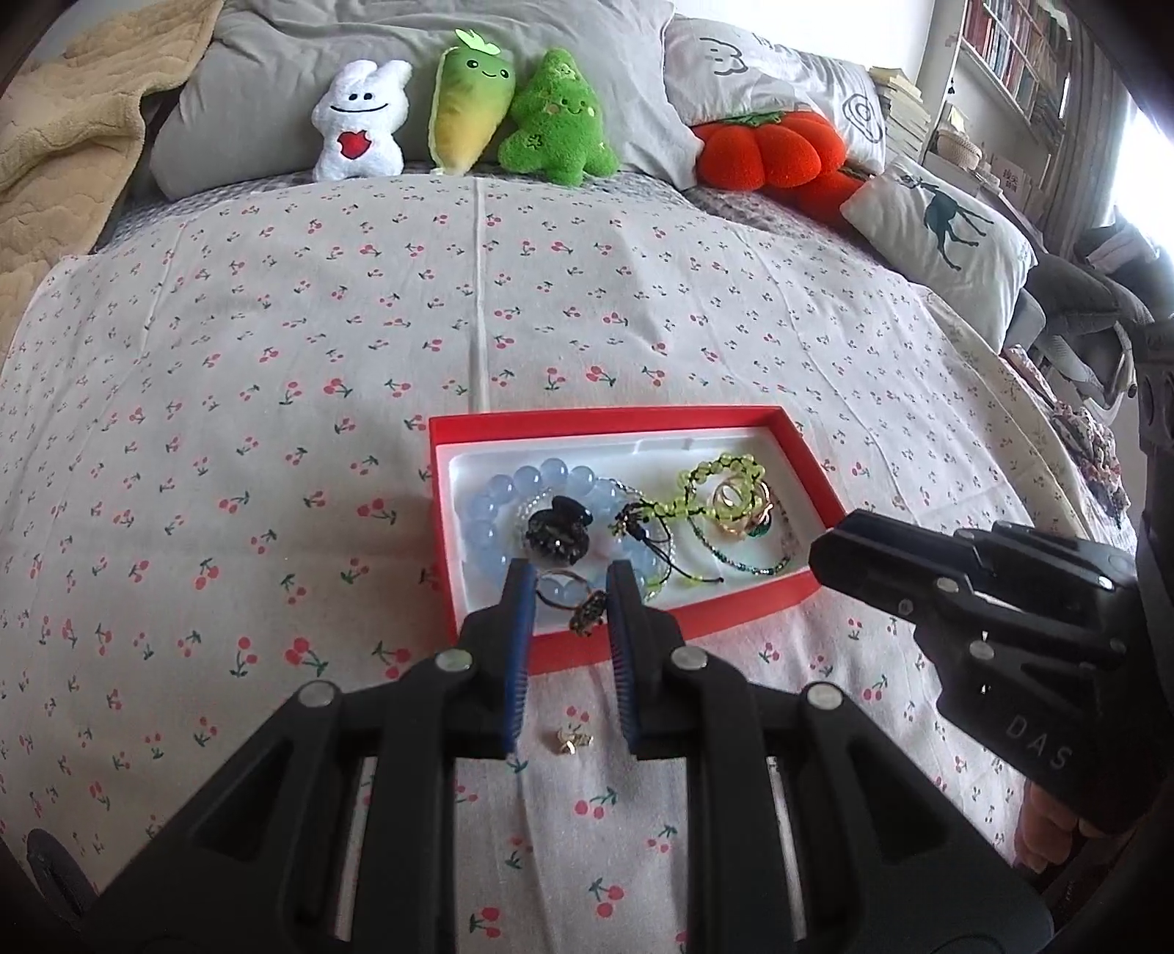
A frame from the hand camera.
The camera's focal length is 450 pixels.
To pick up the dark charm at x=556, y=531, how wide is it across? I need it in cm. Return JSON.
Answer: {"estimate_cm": 2.3}
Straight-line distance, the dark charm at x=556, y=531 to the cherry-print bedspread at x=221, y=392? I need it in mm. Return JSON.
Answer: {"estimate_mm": 224}
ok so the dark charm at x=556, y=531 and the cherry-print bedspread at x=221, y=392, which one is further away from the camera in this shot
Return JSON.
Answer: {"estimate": "cherry-print bedspread"}
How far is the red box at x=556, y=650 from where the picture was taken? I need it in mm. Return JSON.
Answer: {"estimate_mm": 146}
